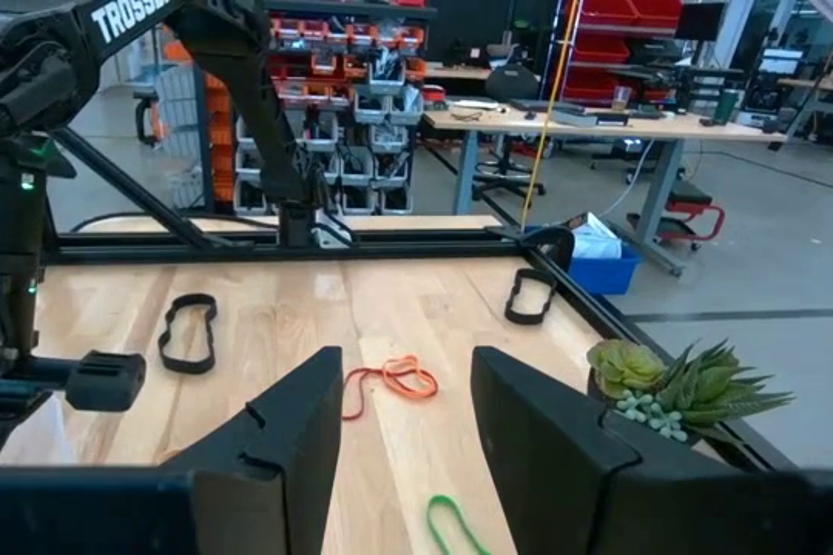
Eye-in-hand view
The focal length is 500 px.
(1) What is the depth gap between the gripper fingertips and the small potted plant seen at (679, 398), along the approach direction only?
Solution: 233 mm
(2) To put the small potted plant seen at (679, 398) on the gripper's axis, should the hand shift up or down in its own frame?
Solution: Down
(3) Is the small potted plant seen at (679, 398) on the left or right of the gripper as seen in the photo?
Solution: Right
